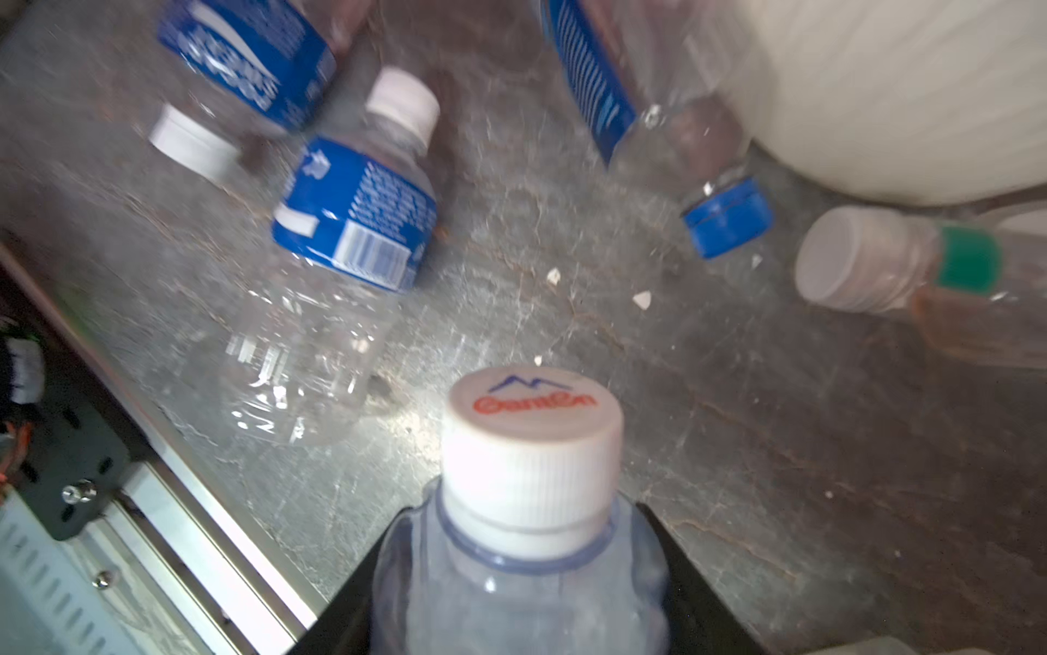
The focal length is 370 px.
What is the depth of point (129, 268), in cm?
22.9
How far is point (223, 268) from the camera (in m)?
0.222
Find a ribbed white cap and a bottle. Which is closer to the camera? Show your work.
Ribbed white cap: pixel (401, 99), depth: about 16.5 cm
Bottle: pixel (889, 262), depth: about 14.0 cm
Comparison: 14.0 < 16.5
Closer to the camera: bottle
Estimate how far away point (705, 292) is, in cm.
19.1
